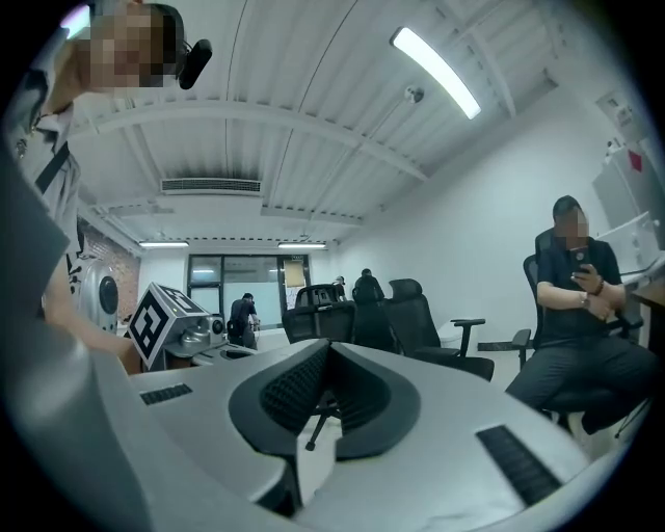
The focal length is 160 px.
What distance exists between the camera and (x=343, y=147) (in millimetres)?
1772

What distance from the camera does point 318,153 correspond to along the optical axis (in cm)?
183.4

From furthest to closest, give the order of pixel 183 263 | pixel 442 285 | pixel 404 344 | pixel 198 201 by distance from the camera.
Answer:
pixel 183 263
pixel 442 285
pixel 198 201
pixel 404 344

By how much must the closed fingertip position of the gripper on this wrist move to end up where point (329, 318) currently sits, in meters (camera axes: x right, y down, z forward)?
(0.024, 0.322, 0.906)

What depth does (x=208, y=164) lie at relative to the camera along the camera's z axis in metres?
1.586

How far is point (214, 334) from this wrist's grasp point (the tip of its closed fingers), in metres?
0.140

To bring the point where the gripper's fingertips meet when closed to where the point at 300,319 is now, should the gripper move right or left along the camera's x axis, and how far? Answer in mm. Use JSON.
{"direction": "left", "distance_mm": 158}

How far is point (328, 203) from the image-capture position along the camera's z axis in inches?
118.36

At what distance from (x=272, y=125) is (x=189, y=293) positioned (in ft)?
13.792

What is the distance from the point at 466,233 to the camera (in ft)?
5.599

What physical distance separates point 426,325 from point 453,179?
84.74 inches

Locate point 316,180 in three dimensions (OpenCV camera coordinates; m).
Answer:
(-0.175, -1.319, 2.334)

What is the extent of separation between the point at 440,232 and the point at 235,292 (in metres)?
4.712

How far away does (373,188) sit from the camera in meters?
2.681

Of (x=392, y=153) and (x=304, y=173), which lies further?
(x=304, y=173)

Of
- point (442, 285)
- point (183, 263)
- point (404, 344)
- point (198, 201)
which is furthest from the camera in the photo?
point (183, 263)

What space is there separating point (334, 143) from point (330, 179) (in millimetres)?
630

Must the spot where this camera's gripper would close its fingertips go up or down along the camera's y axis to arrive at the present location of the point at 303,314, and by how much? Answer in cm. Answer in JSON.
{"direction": "down", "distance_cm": 26.9}

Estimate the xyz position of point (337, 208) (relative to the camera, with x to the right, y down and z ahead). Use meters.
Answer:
(0.209, -1.151, 3.212)

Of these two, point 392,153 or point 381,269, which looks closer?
point 392,153

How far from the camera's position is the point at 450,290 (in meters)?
1.920

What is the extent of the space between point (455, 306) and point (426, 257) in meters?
0.876

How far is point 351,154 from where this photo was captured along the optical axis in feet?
5.975

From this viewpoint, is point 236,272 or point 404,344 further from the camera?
point 236,272

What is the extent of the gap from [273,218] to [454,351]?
308.4 centimetres

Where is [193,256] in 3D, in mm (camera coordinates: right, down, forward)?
(-3629, -174, 3495)

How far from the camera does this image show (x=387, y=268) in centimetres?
307.1
